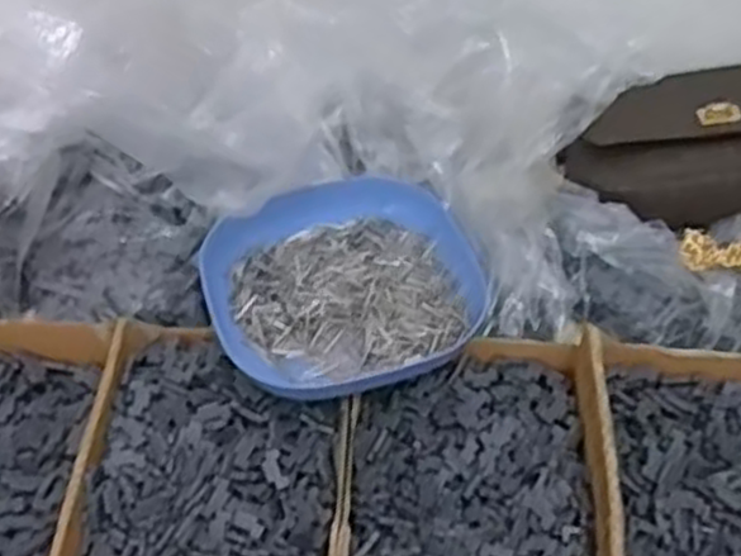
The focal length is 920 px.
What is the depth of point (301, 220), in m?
0.502
